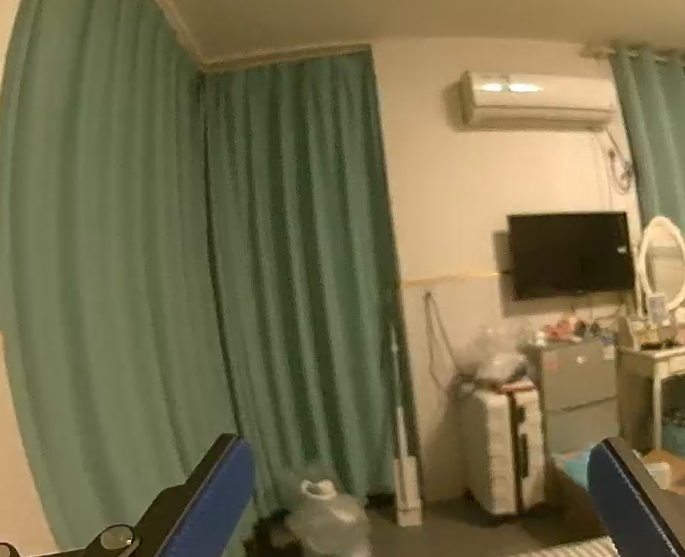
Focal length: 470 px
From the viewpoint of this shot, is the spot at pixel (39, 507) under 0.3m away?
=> No.
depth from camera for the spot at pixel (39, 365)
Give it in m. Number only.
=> 0.86
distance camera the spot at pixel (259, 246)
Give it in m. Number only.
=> 2.34
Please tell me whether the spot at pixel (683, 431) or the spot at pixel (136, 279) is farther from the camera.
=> spot at pixel (683, 431)
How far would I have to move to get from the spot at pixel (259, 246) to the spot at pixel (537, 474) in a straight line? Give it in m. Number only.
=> 1.71
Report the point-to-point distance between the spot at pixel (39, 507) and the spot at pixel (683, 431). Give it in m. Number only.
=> 2.50
